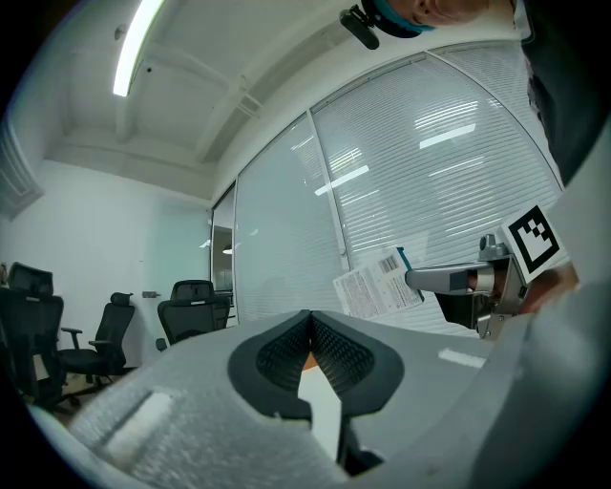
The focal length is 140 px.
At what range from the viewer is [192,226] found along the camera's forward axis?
1.75 meters

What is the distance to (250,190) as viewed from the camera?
1.29 m

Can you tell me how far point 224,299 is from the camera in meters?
0.96

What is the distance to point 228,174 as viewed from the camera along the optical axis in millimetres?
1759

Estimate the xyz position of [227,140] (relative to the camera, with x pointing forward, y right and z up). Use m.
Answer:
(2.036, -1.376, 1.775)

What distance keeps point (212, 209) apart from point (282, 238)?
1808 millimetres

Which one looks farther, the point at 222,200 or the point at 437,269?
the point at 222,200

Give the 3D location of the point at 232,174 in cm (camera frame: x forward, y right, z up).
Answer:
(166.0, -96.2, 88.5)

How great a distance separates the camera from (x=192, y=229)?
1.74m

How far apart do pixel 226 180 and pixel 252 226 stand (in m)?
1.11

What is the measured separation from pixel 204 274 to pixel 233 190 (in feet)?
4.02

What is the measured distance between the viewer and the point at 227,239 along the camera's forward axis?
6.768ft

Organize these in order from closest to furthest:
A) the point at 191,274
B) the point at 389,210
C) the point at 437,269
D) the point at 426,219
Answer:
the point at 437,269
the point at 426,219
the point at 389,210
the point at 191,274

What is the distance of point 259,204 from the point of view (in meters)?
1.15

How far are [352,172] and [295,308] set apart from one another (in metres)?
0.81

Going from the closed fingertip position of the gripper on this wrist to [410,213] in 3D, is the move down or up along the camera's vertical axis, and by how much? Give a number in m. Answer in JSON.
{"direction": "up", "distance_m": 0.170}

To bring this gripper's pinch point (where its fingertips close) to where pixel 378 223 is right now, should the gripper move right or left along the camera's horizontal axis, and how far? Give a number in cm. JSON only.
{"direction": "right", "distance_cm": 30.3}

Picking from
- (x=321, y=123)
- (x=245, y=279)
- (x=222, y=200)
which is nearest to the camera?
(x=321, y=123)

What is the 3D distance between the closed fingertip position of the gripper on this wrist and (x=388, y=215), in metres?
0.59

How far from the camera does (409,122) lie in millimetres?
510

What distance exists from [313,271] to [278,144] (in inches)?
44.95

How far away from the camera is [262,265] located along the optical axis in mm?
1020

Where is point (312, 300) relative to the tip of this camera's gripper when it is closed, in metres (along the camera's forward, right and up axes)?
(0.618, 0.025, -0.254)

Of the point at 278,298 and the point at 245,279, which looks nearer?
the point at 278,298

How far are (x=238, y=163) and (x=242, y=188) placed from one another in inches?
19.67

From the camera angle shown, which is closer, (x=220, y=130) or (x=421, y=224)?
(x=421, y=224)

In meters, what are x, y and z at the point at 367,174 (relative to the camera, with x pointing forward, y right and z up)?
(0.635, 0.295, 0.331)
